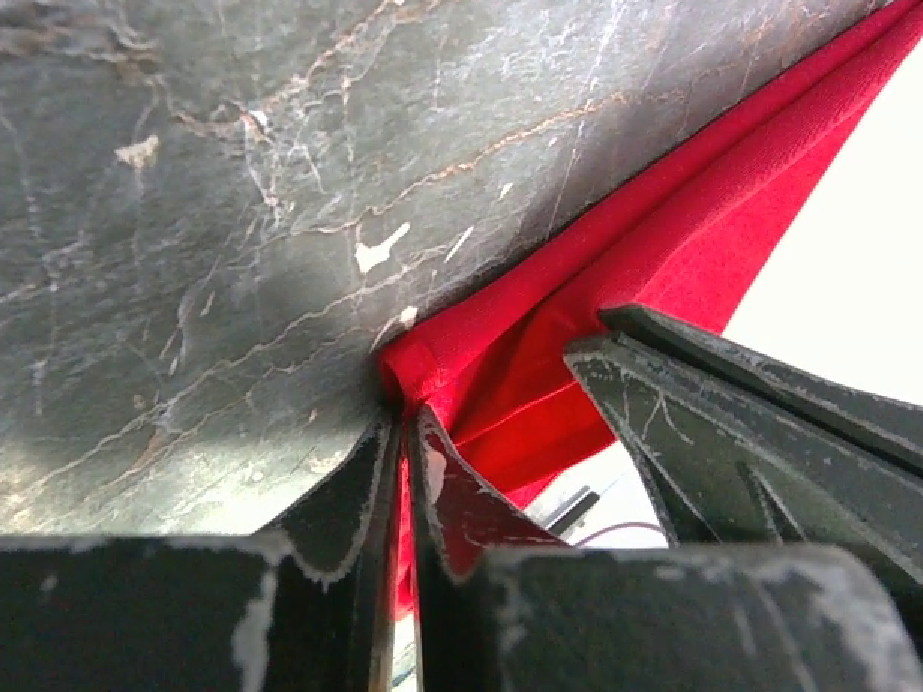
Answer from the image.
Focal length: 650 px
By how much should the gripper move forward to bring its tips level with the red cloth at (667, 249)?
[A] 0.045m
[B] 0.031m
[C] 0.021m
B
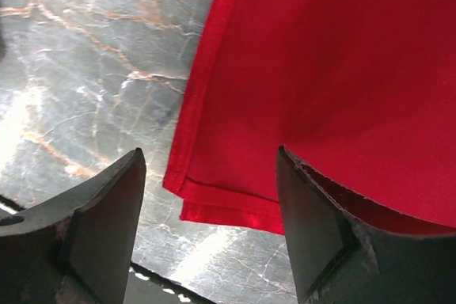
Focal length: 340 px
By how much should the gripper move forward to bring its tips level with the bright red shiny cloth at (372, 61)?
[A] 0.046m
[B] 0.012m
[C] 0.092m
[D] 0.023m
D
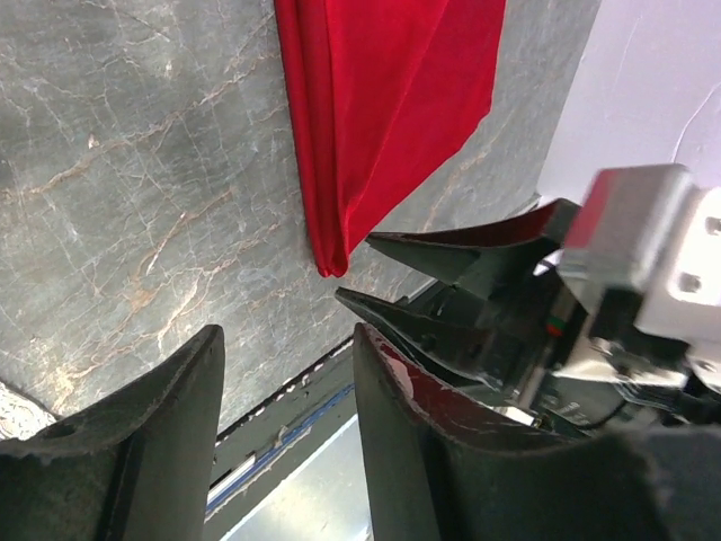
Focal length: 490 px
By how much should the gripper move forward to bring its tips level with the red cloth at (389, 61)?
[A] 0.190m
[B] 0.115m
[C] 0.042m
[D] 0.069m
A
